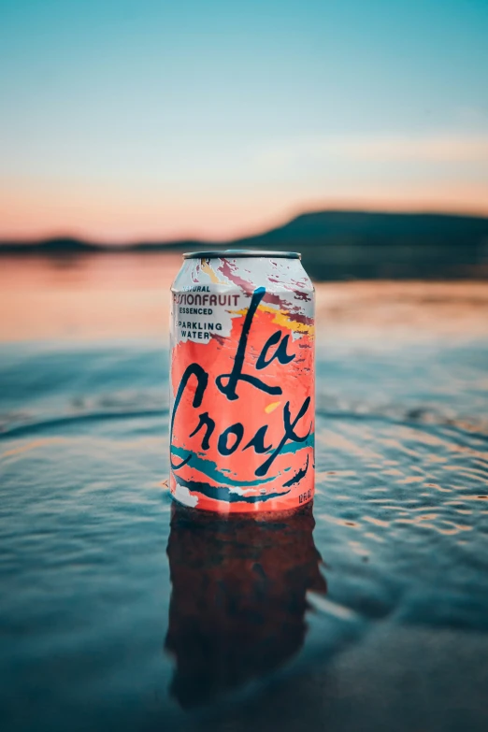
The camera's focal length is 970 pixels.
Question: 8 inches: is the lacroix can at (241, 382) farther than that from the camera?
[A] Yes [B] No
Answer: [A] Yes

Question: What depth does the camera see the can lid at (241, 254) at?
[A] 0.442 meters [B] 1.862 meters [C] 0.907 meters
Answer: [A] 0.442 meters

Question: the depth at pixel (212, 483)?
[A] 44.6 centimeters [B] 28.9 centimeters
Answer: [A] 44.6 centimeters

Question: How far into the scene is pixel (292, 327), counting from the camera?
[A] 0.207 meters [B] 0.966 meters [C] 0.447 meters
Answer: [C] 0.447 meters

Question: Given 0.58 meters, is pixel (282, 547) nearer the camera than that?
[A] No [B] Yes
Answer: [B] Yes

